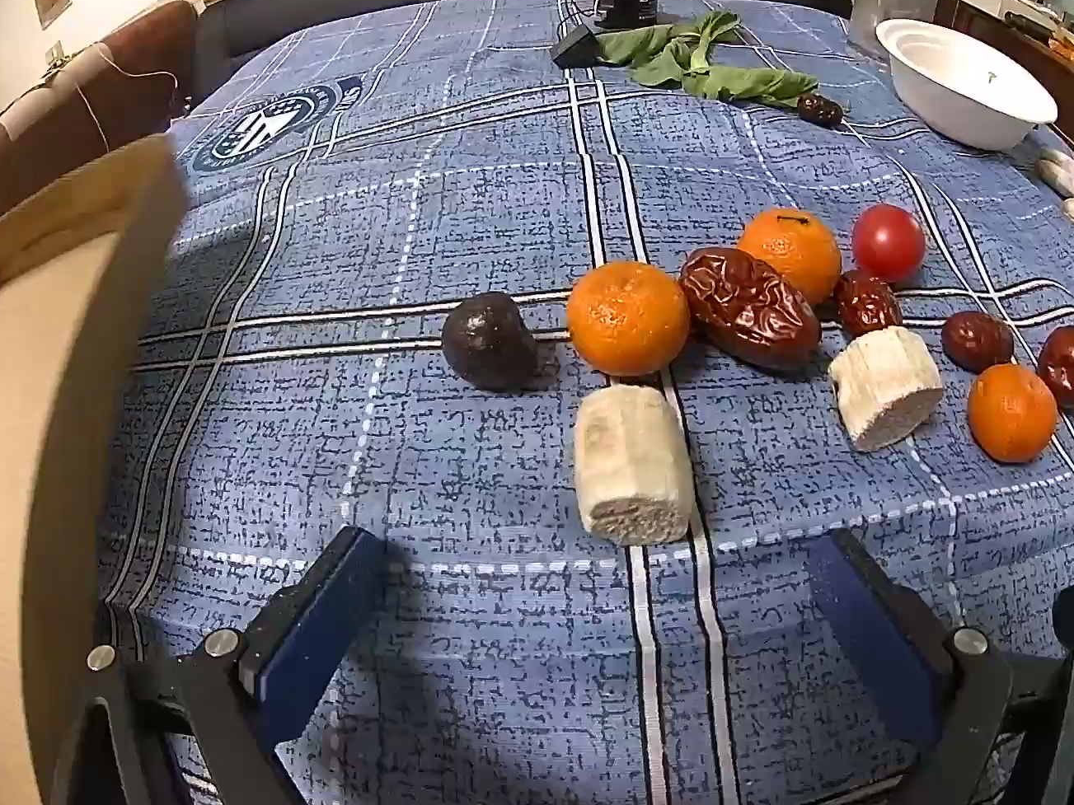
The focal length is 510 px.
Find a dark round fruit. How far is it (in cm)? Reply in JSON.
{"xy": [486, 340], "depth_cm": 12.7}
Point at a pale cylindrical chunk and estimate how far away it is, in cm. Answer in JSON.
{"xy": [633, 463], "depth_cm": 9.8}
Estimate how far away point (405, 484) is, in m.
0.121
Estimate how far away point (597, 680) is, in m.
0.094
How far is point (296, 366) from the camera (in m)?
0.144
